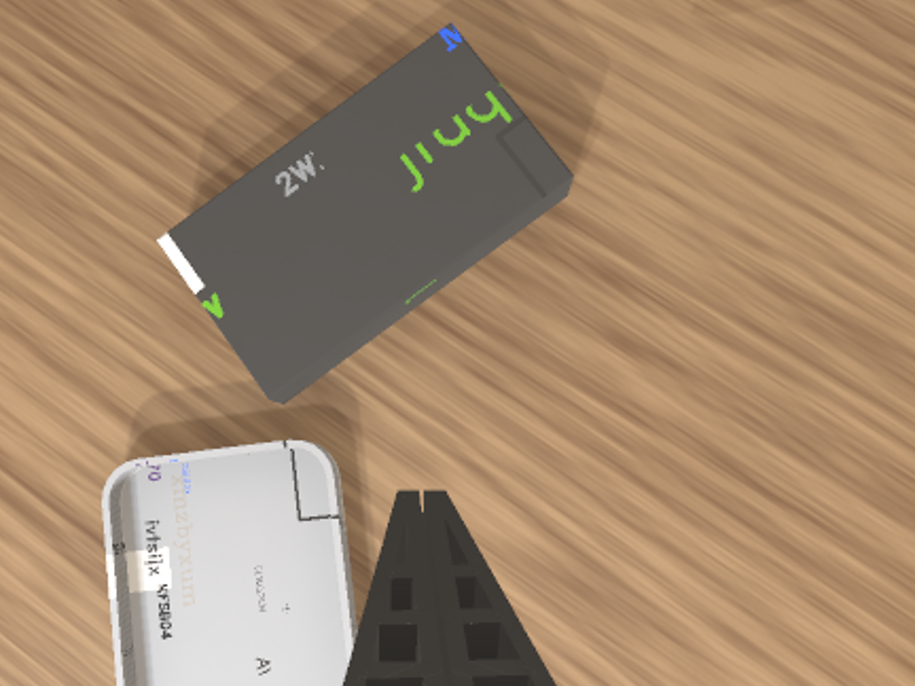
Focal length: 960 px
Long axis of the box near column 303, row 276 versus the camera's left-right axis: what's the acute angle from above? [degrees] about 36 degrees
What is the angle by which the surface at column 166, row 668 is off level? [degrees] about 0 degrees
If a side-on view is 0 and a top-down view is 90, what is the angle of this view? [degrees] about 83 degrees
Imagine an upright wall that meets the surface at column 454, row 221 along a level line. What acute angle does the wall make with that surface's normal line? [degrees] about 0 degrees
